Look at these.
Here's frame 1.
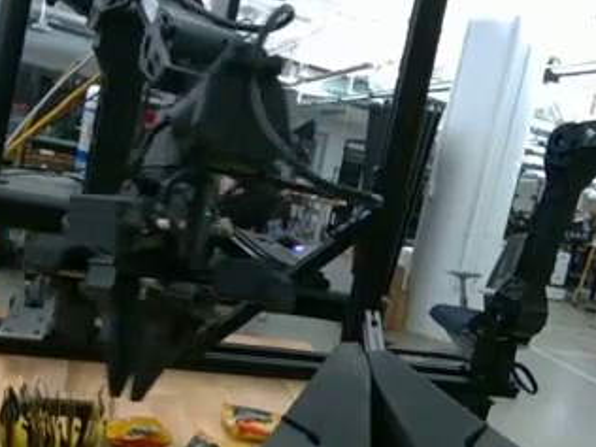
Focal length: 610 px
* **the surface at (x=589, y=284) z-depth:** 4630 mm.
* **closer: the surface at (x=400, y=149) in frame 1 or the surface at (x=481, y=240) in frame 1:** The surface at (x=400, y=149) in frame 1.
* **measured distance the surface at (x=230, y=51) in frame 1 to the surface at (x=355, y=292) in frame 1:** 483 mm.
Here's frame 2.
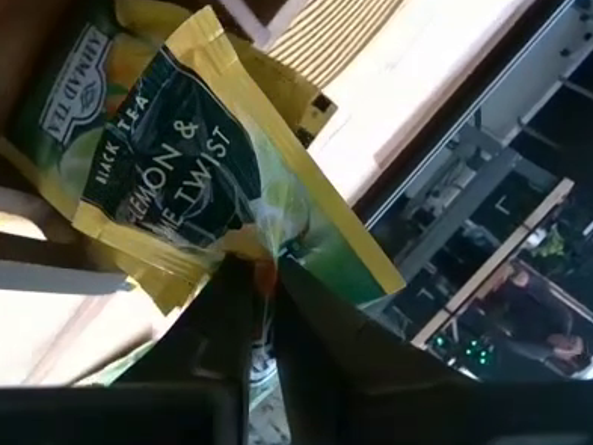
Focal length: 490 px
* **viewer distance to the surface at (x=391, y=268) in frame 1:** 823 mm.
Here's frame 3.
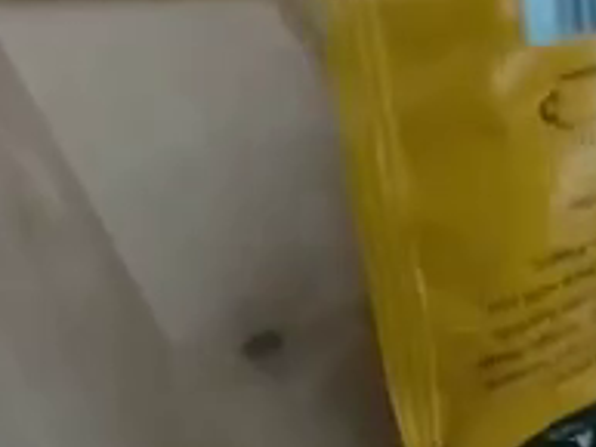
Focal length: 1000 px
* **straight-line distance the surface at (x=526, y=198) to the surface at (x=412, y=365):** 20 mm.
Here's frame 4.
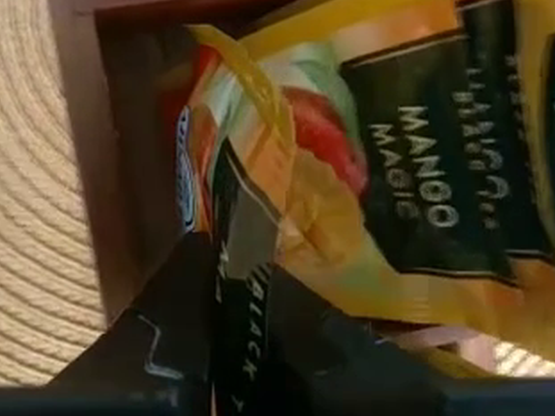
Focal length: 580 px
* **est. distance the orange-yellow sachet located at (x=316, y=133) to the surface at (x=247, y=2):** 31 mm.
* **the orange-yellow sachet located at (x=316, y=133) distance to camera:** 116 mm.
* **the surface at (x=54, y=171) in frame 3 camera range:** 116 mm.
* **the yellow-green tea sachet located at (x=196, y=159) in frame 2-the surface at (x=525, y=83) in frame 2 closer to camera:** The yellow-green tea sachet located at (x=196, y=159) in frame 2.
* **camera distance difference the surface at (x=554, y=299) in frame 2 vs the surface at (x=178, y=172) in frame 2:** 2830 mm.
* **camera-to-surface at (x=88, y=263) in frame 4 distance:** 155 mm.
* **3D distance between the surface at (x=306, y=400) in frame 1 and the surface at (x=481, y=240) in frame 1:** 3546 mm.
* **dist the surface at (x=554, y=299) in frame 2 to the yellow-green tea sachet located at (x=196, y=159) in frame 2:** 3194 mm.
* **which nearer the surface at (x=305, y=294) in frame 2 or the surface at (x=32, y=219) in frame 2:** The surface at (x=305, y=294) in frame 2.
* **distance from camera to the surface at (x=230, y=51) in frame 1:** 374 mm.
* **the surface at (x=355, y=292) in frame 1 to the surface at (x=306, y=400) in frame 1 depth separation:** 720 mm.
